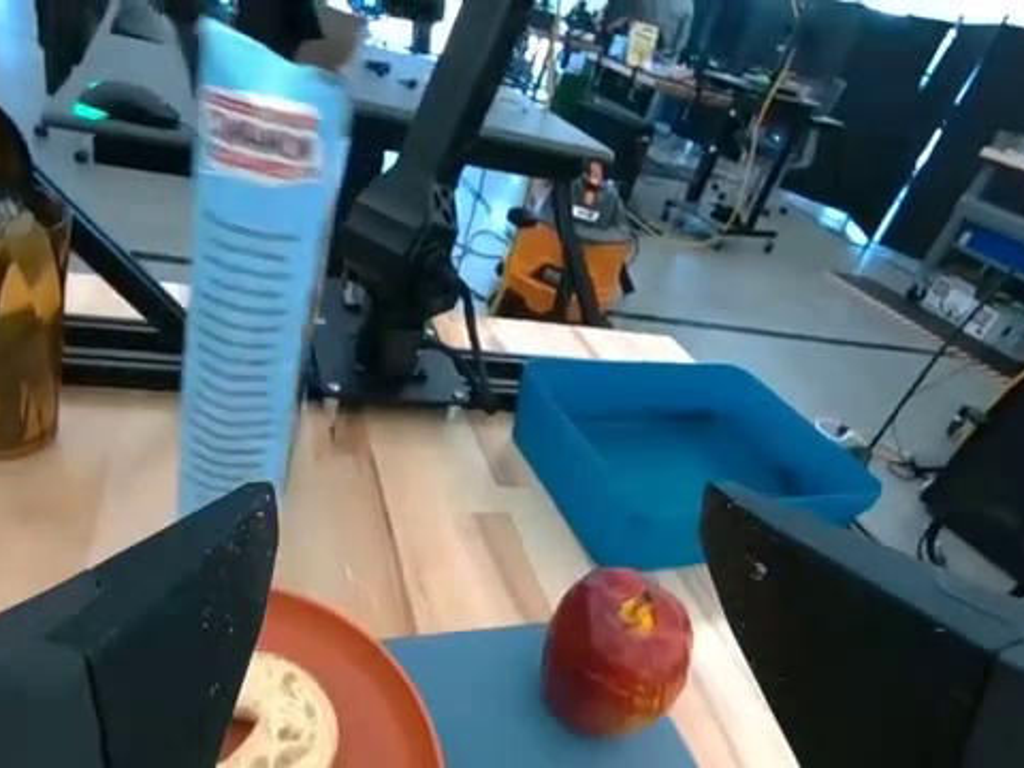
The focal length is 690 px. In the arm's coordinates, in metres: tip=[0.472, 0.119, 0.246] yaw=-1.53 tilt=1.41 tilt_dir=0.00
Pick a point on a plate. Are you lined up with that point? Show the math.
Plate: at (387, 737)
Spot straight below the gripper: below the image
Gap right in the image ≈ 0.019 m
Gap up in the image ≈ 0.112 m
Image right, in the arm's axes = (cos(yaw), sin(yaw)) = (cos(-1.53), sin(-1.53)) = (0.041, -0.999)
Image up, in the arm's axes = (-sin(yaw), cos(yaw)) = (0.999, 0.041)
Move = gap right · image right + gap up · image up = 0.019 · (0.041, -0.999) + 0.112 · (0.999, 0.041) = (0.113, -0.014) m
Target = tip + move = (0.472, 0.119) + (0.113, -0.014) = (0.585, 0.105) m
Distance to move = √(0.113² + (-0.014)²) = 0.114 m
Lined up (within 0.02 m)? 0.114 ≥ 0.02, so no
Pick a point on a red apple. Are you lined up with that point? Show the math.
Red apple: at (619, 632)
Spot straight below the gripper: below the image
Gap right in the image ≈ 0.121 m
Gap up in the image ≈ 0.144 m
Image right, in the arm's axes = (cos(yaw), sin(yaw)) = (cos(-1.53), sin(-1.53)) = (0.041, -0.999)
Image up, in the arm's axes = (-sin(yaw), cos(yaw)) = (0.999, 0.041)
Move = gap right · image right + gap up · image up = 0.121 · (0.041, -0.999) + 0.144 · (0.999, 0.041) = (0.149, -0.115) m
Target = tip + move = (0.472, 0.119) + (0.149, -0.115) = (0.621, 0.004) m
Distance to move = √(0.149² + (-0.115)²) = 0.188 m
Lined up (within 0.02 m)? 0.188 ≥ 0.02, so no
